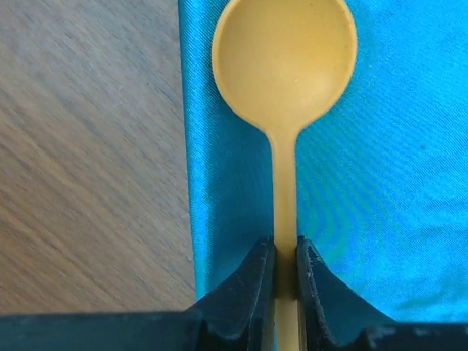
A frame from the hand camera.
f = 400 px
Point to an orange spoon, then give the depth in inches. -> (284, 48), 4.7 inches
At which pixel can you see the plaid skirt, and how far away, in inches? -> Not in view
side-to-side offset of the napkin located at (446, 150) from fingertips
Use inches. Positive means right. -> 2.3
